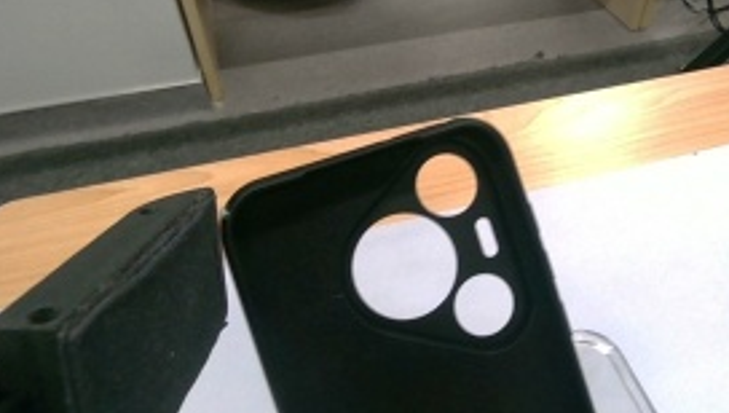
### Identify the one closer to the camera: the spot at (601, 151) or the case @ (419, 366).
case @ (419, 366)

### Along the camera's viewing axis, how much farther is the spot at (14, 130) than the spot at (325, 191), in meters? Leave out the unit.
1.249

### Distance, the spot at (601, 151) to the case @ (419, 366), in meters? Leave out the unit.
0.254

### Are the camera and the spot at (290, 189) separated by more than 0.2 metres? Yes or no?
No

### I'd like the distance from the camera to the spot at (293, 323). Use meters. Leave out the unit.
0.153

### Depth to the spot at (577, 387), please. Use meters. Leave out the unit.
0.156

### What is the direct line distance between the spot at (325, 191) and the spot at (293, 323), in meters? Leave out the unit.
0.034

